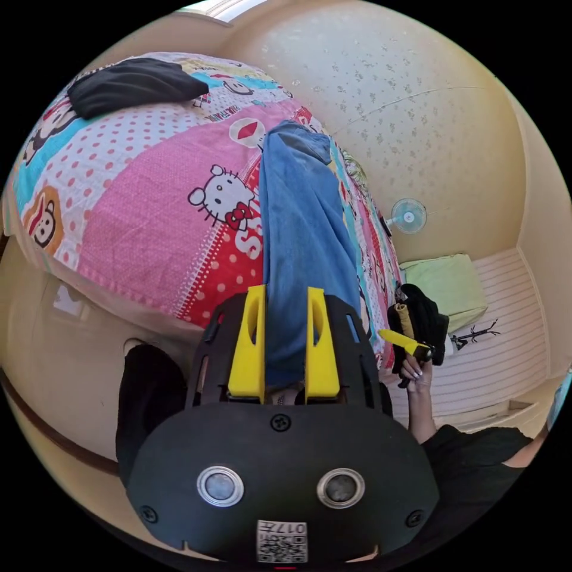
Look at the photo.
Say the depth of the spot at pixel (395, 295). In millimetres, please.
Answer:
843
What's the z-distance of the spot at pixel (282, 151) from the camera, in millimetres?
Answer:
249
the spot at pixel (220, 289) further than 300 mm from cam
True or false?
Answer:
false
